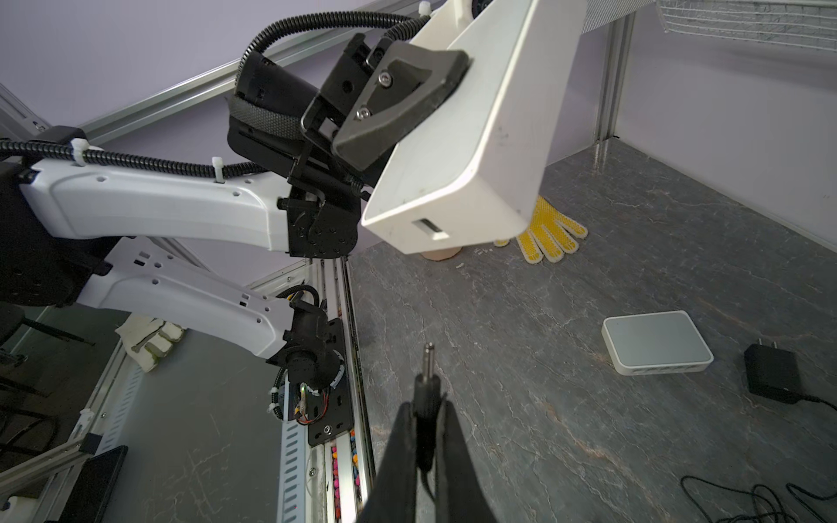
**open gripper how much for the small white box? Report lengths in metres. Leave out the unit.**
0.075

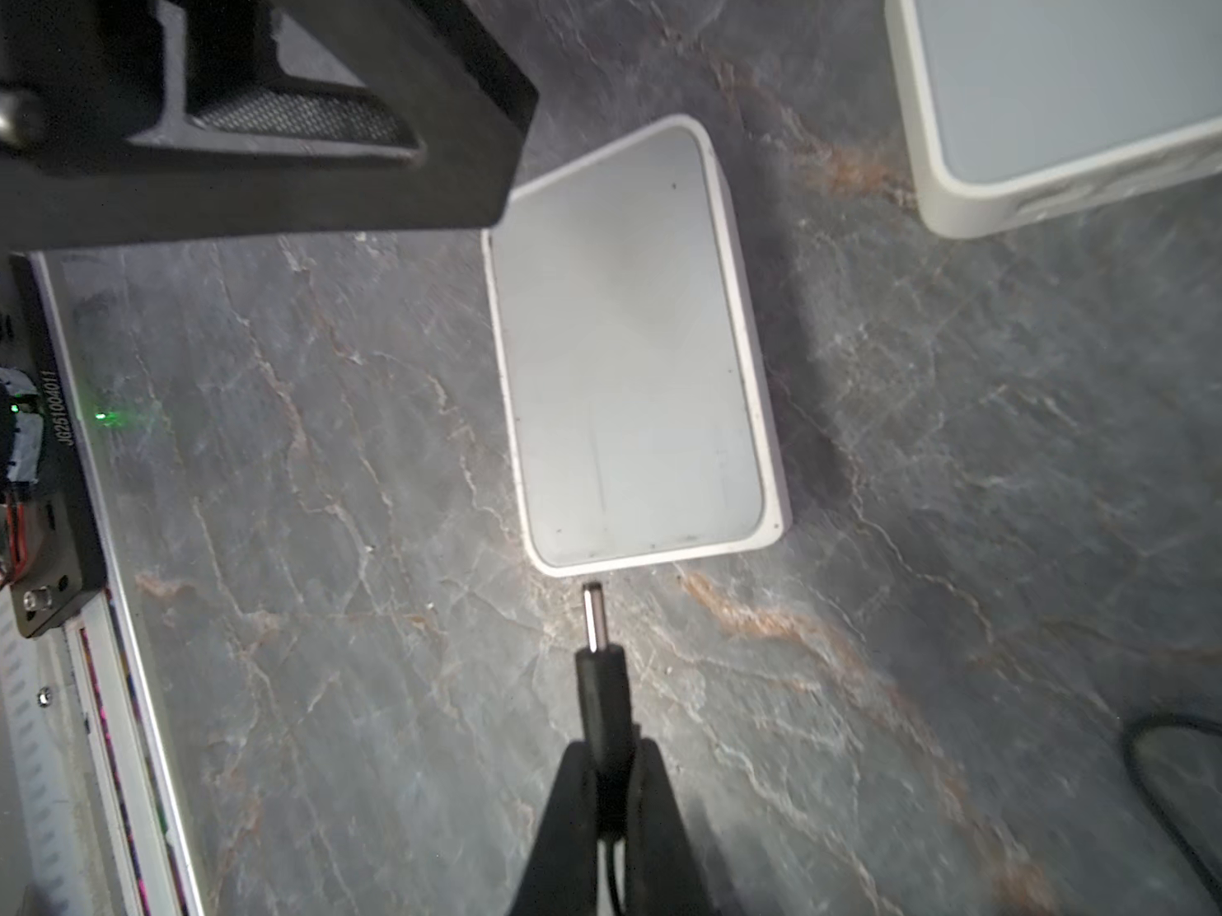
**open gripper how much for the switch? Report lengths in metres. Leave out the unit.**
0.072

